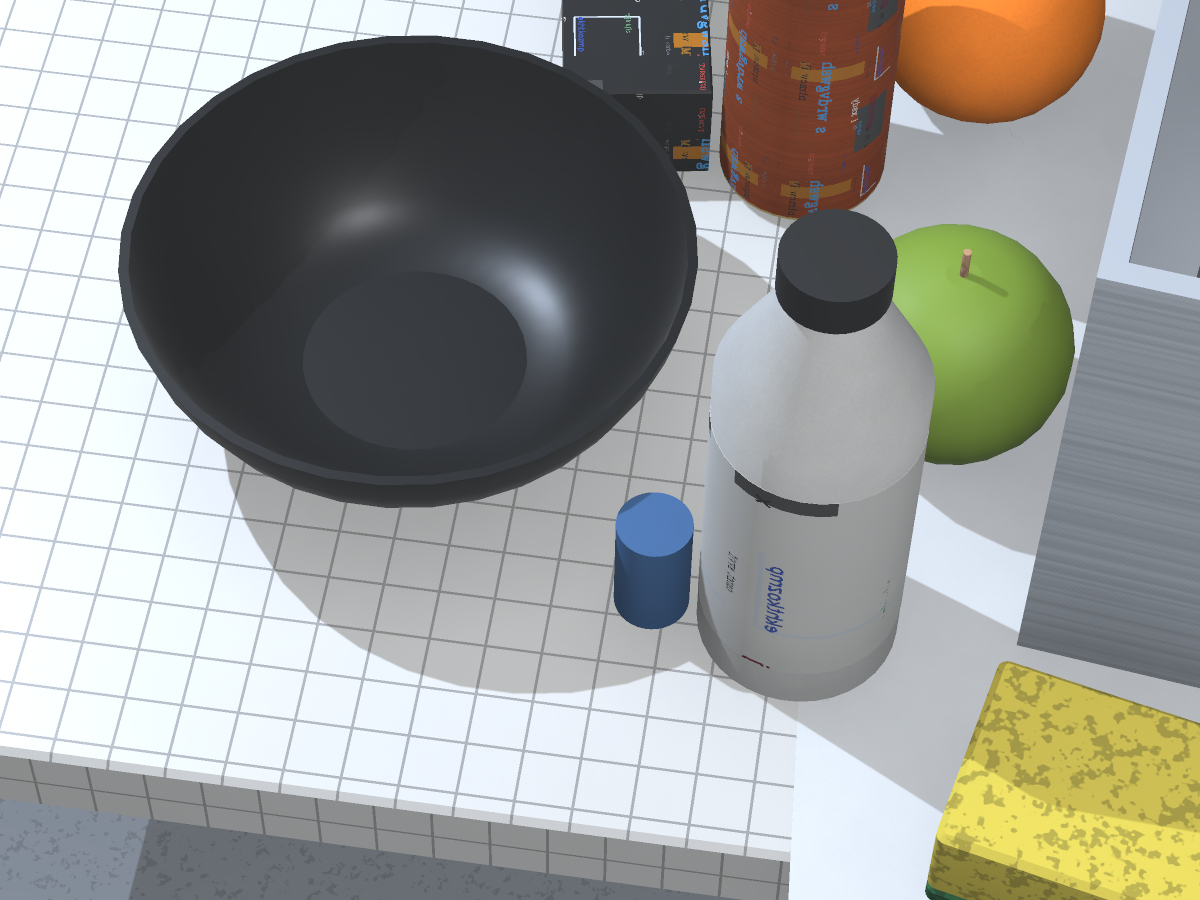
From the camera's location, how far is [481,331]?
1.00 metres

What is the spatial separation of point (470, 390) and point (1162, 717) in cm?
23.6

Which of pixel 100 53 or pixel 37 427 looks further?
pixel 100 53

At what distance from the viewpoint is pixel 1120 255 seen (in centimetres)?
80.8

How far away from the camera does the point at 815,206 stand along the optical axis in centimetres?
102.3

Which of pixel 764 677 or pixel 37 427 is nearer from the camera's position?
pixel 764 677

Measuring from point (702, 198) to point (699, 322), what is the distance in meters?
0.05

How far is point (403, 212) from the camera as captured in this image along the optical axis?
102.0cm

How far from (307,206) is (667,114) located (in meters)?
0.12

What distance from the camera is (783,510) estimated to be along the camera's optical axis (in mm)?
854

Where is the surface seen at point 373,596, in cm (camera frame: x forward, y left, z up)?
(94.9, 6.6, -4.3)

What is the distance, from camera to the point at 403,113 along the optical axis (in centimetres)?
101.3

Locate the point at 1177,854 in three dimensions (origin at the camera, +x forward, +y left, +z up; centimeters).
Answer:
(86.2, -15.3, -10.7)

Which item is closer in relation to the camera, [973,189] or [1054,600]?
[1054,600]

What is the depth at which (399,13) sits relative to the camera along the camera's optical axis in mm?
1084

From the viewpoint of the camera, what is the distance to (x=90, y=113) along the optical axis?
1.06 m

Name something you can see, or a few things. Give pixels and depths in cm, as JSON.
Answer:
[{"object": "bottle", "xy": [813, 467], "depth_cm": 83.6}, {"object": "cylinder", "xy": [653, 560], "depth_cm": 91.4}]

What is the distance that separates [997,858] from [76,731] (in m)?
0.26
